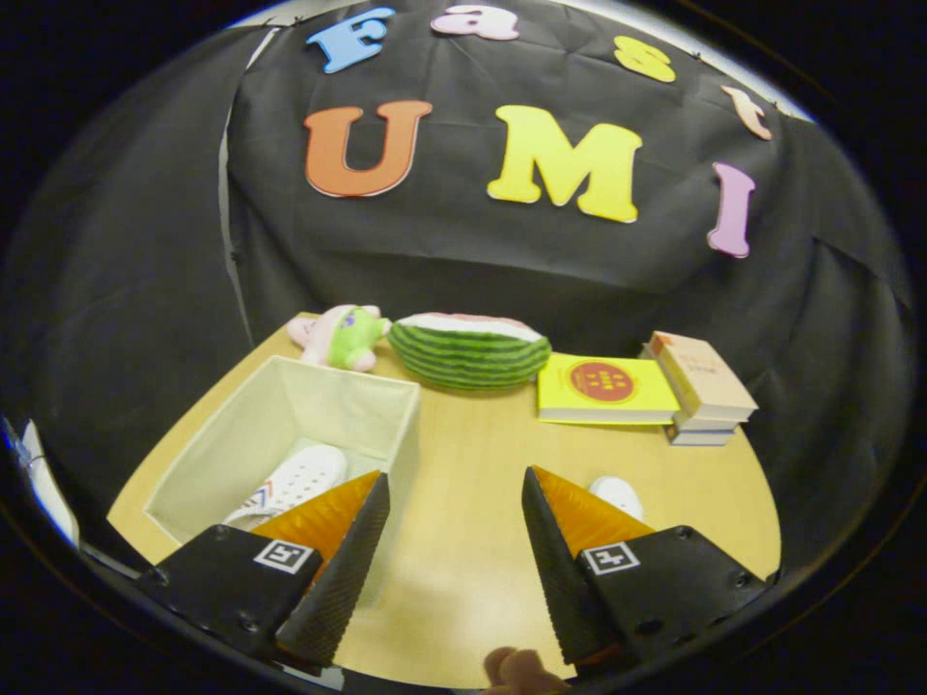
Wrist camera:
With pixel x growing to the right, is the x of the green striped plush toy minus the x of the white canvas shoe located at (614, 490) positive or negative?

negative

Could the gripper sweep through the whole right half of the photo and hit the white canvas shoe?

yes

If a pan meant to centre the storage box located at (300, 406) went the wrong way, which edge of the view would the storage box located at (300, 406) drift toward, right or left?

left

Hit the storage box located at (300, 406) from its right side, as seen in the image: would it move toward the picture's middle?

no

